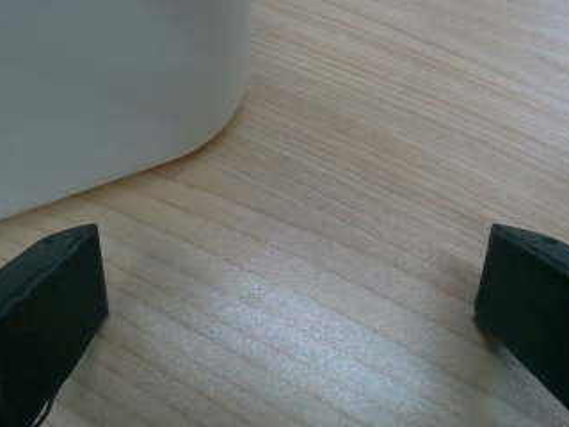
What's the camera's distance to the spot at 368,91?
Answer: Roughly 13.1 centimeters from the viewpoint.
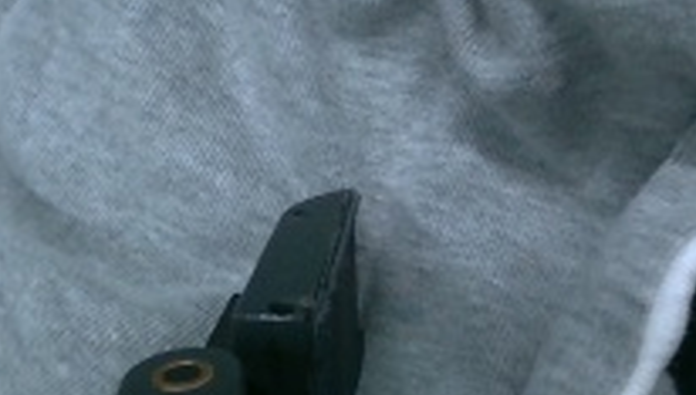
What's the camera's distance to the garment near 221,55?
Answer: Roughly 11.0 centimeters from the viewpoint.
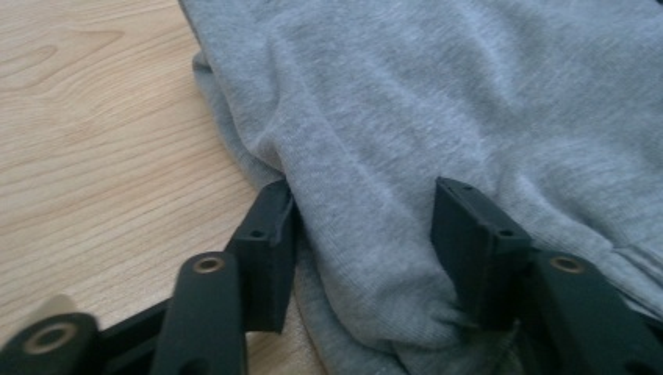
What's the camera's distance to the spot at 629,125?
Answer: Roughly 9.4 centimeters from the viewpoint.
